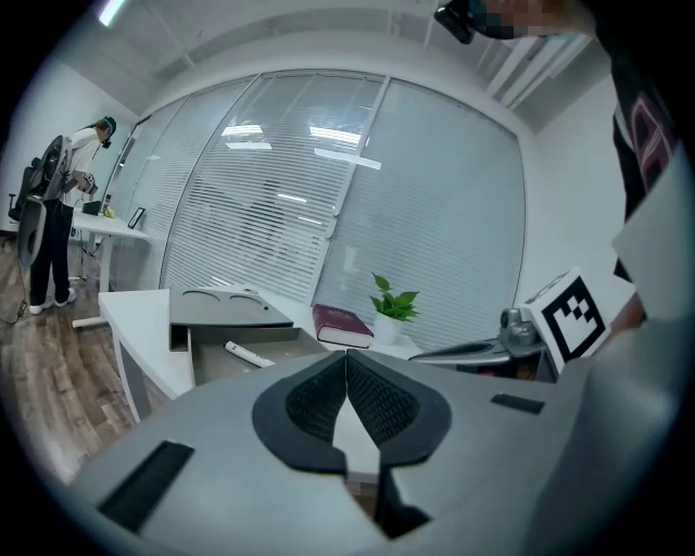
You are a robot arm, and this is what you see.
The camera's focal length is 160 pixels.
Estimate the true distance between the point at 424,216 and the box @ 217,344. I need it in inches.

33.9

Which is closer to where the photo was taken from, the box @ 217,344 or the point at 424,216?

box @ 217,344

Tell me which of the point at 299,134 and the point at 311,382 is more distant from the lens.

point at 299,134

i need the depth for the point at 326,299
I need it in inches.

28.6

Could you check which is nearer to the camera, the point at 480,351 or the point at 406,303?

point at 480,351

